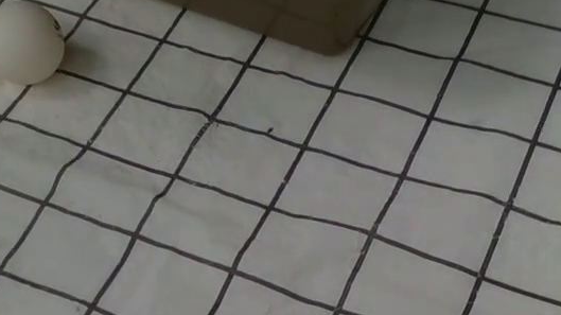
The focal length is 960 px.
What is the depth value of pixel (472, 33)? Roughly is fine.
roughly 0.51 m
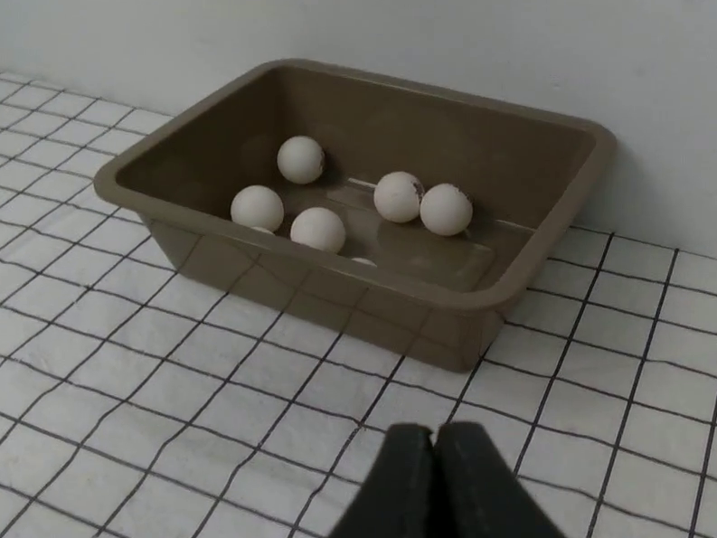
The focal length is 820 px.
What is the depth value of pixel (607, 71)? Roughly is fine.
roughly 0.56 m
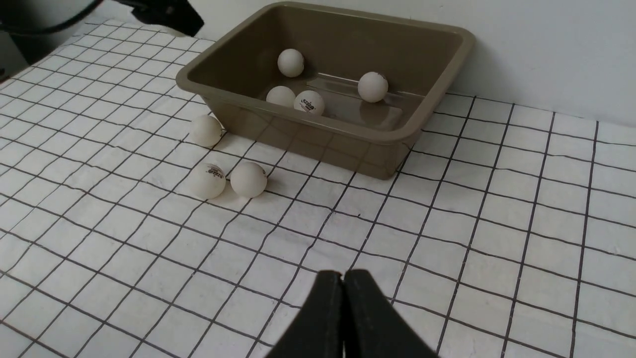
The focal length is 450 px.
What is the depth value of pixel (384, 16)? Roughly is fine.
roughly 0.60 m
